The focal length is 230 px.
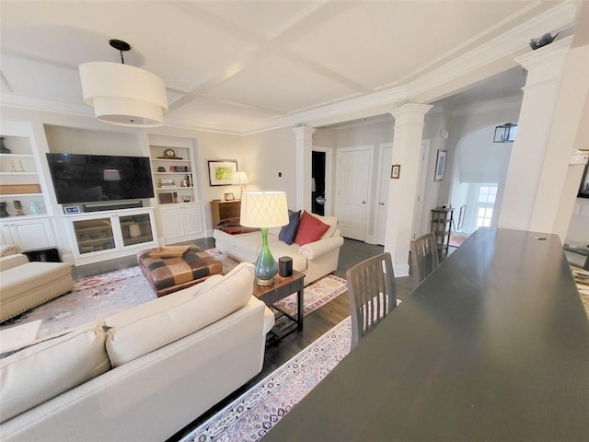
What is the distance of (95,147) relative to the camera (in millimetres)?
4020

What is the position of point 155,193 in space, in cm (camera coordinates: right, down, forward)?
(-275, -54, 446)

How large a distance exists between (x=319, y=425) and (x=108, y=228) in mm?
4788

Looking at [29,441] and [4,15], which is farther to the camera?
[4,15]

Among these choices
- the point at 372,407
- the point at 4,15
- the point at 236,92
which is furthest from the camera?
the point at 236,92

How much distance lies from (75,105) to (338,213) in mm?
5023

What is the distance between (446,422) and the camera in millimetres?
484

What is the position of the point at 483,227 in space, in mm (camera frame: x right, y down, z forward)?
(1689, 62, 2020)

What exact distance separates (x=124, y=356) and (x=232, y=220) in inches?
141

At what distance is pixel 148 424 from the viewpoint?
3.42 ft

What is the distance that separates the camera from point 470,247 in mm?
1576

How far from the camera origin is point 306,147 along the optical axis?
4.13 metres

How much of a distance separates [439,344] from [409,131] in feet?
9.08

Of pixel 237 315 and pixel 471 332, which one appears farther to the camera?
pixel 237 315

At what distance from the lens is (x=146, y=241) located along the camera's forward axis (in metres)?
4.39

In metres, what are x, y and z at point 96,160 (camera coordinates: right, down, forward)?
(-3.30, -1.00, 3.76)

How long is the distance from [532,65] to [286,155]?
3.44 meters

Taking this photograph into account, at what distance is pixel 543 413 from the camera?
1.61 ft

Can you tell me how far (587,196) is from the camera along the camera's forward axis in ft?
6.77

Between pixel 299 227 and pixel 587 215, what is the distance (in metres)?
2.89

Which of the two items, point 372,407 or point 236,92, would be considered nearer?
point 372,407

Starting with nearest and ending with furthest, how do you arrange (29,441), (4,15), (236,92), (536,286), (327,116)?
(29,441) < (536,286) < (4,15) < (236,92) < (327,116)

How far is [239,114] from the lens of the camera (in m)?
4.22
